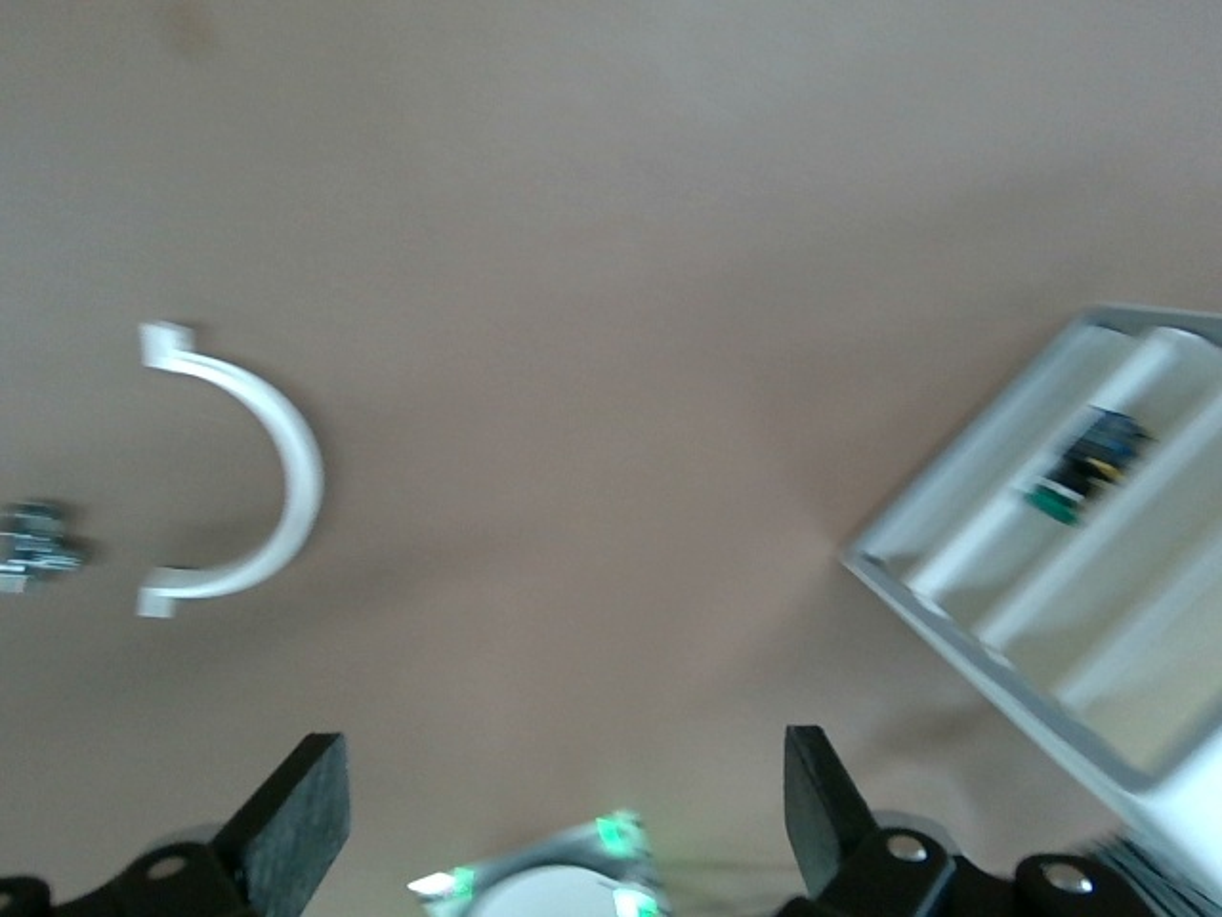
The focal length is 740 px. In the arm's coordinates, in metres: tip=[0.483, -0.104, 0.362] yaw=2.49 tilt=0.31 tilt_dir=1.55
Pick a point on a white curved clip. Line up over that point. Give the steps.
White curved clip: pixel (167, 342)
Where the gripper would land: (499, 385)
Offset right in the image ≈ -0.197 m
Offset up in the image ≈ 0.042 m
Image right, in the arm's axes = (cos(yaw), sin(yaw)) = (cos(2.49), sin(2.49)) = (-0.795, 0.606)
Image up, in the arm's axes = (-sin(yaw), cos(yaw)) = (-0.606, -0.795)
Move = offset right × image right + offset up × image up = -0.197 × (-0.795, 0.606) + 0.042 × (-0.606, -0.795) = (0.131, -0.153) m
Goal = tip + move = (0.483, -0.104) + (0.131, -0.153) = (0.614, -0.257) m
Length of the move = √(0.131² + (-0.153)²) = 0.201 m
Already lined up (within 0.02 m)? 0.201 ≥ 0.02, so no
